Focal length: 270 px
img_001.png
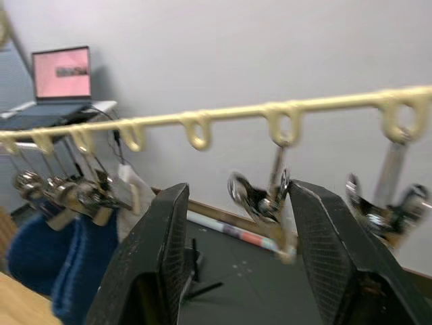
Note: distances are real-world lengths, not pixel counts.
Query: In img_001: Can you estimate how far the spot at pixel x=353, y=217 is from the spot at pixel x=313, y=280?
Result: 0.9 inches
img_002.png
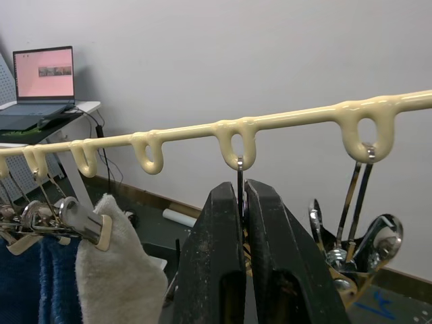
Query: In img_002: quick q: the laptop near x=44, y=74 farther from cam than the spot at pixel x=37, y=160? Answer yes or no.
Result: yes
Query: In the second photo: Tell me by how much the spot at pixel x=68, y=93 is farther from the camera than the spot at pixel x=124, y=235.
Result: 32.7 inches
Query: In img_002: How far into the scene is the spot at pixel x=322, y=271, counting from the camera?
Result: 2.4 inches
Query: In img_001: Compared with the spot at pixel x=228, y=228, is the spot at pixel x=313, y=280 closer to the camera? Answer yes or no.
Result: yes
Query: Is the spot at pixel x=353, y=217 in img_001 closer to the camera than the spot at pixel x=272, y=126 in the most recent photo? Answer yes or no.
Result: yes
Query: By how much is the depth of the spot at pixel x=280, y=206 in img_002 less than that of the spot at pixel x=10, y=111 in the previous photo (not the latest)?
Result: 40.0 inches
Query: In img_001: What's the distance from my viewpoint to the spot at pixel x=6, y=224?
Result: 17.0 inches
